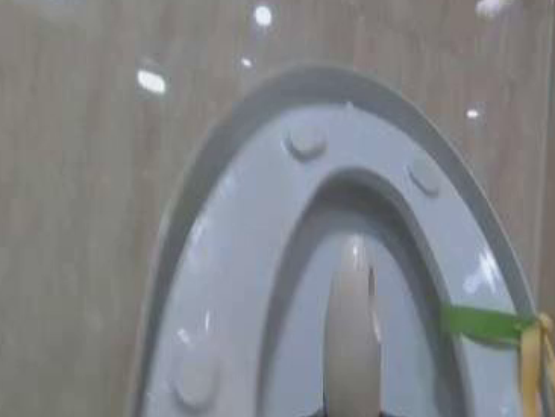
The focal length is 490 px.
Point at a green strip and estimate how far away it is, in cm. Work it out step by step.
Position in the image: (486, 325)
Endpoints: (441, 319), (521, 332)
Size in the image = √((521 - 441)² + (332 - 319)²) = 81 px
Real size ≈ 7.7 cm
Distance from the camera = focal length × real size / size in the image = 490 × 7.7 / 81 = 46.6 cm
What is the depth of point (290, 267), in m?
0.479
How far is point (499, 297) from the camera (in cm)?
49.2
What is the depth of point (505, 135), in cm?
90.4
